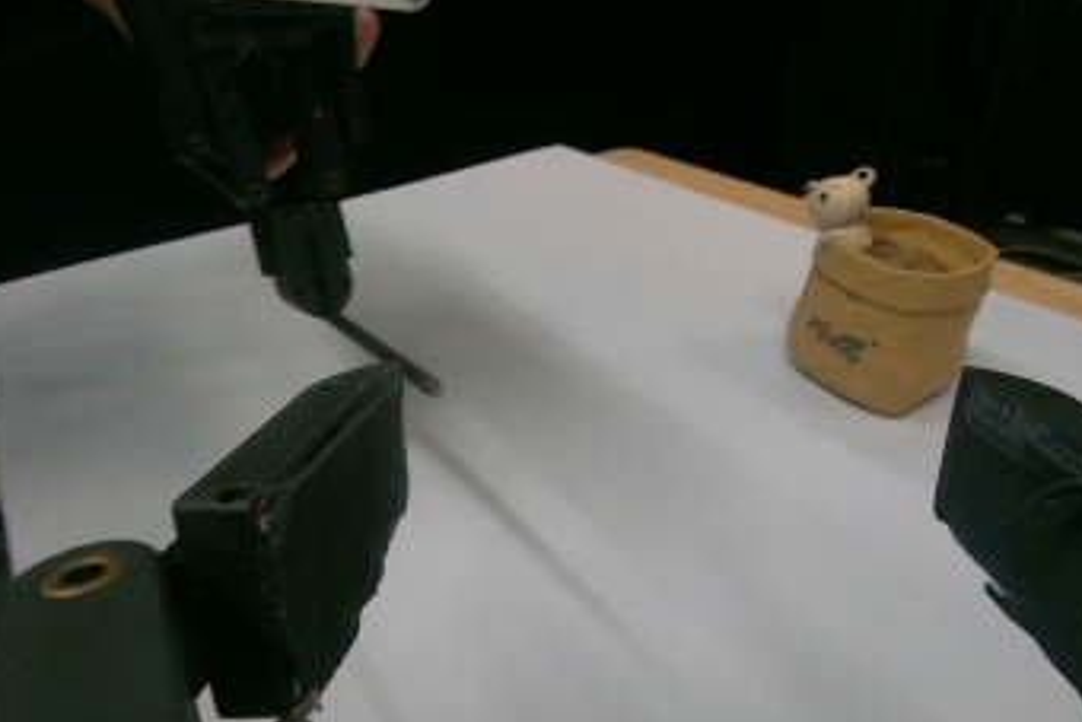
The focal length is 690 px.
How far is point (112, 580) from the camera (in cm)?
5.8
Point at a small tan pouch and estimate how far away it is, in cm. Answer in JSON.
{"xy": [886, 310], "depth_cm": 30.5}
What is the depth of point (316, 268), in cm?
25.0
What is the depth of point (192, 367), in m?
0.388
